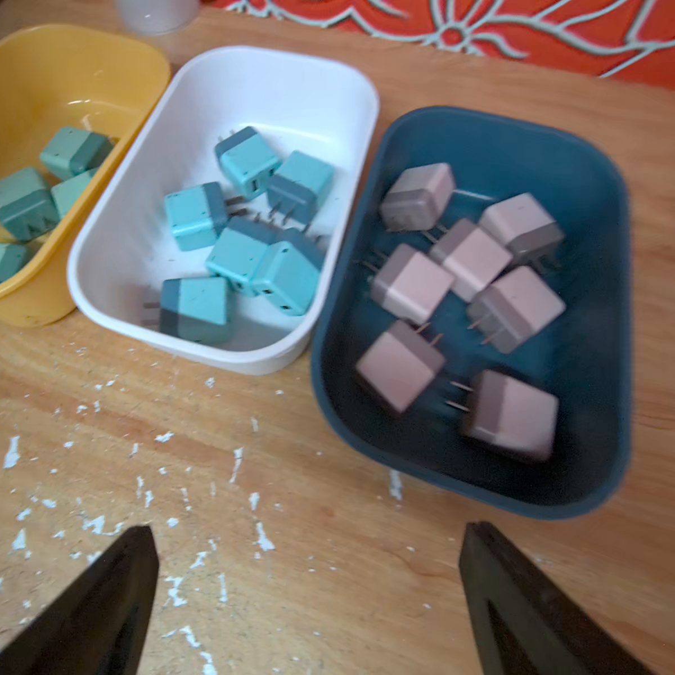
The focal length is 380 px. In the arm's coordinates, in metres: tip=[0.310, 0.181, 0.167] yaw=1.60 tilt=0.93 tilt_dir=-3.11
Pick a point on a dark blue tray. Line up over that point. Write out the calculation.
Dark blue tray: at (598, 293)
Spot straight below the gripper: (310, 538)
Error right in the picture ≈ 0.178 m
Error up in the picture ≈ 0.128 m
Picture right, in the arm's axes = (cos(yaw), sin(yaw)) = (cos(1.60), sin(1.60)) = (-0.029, 1.000)
Picture up, in the arm's axes = (-sin(yaw), cos(yaw)) = (-1.000, -0.029)
Move = error right × picture right + error up × picture up = 0.178 × (-0.029, 1.000) + 0.128 × (-1.000, -0.029) = (-0.133, 0.174) m
Goal = tip + move = (0.310, 0.181) + (-0.133, 0.174) = (0.177, 0.355) m
Distance to move = √((-0.133)² + 0.174²) = 0.219 m
Lined up already (within 0.02 m)? 0.219 ≥ 0.02, so no
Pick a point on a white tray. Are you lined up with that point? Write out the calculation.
White tray: at (275, 77)
Spot straight below the gripper: (310, 538)
Error right in the picture ≈ -0.031 m
Error up in the picture ≈ 0.313 m
Picture right, in the arm's axes = (cos(yaw), sin(yaw)) = (cos(1.60), sin(1.60)) = (-0.029, 1.000)
Picture up, in the arm's axes = (-sin(yaw), cos(yaw)) = (-1.000, -0.029)
Move = error right × picture right + error up × picture up = -0.031 × (-0.029, 1.000) + 0.313 × (-1.000, -0.029) = (-0.312, -0.040) m
Goal = tip + move = (0.310, 0.181) + (-0.312, -0.040) = (-0.002, 0.141) m
Distance to move = √((-0.312)² + (-0.040)²) = 0.315 m
Lined up (within 0.02 m)? 0.315 ≥ 0.02, so no
